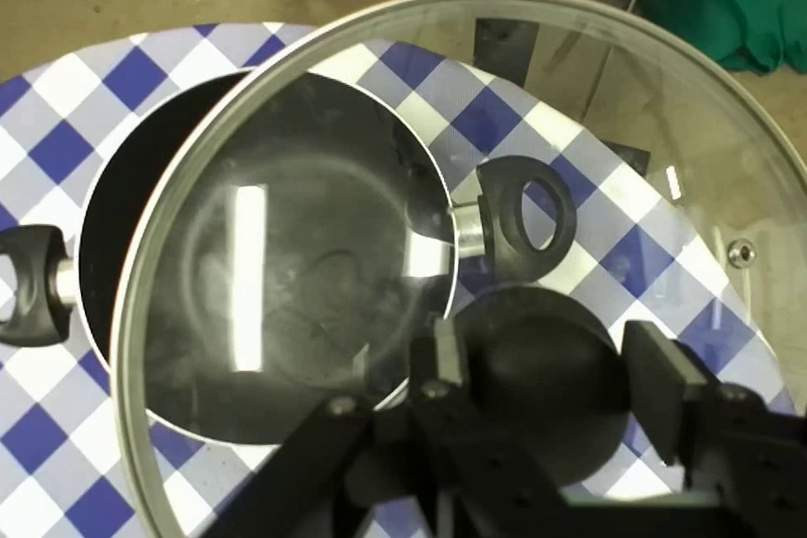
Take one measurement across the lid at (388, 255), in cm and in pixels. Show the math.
Physical span ≈ 23.3 cm
Edges: (114, 322), (797, 157)
Span in the image = √((797 − 114)² + (322 − 157)²) = 703 px
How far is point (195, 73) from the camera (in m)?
0.506
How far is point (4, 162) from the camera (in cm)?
50.8
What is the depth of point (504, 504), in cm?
8.9
